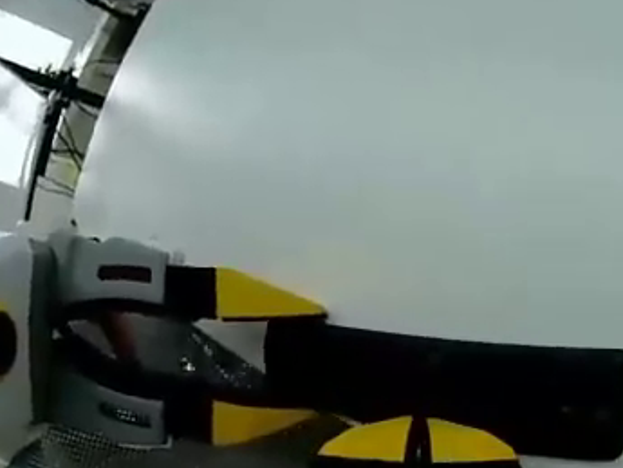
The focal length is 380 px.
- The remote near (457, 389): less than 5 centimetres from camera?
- no
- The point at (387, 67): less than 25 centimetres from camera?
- yes
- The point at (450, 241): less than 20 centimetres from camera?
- yes
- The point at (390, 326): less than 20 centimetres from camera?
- yes
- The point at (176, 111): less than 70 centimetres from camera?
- yes
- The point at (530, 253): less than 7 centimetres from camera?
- no
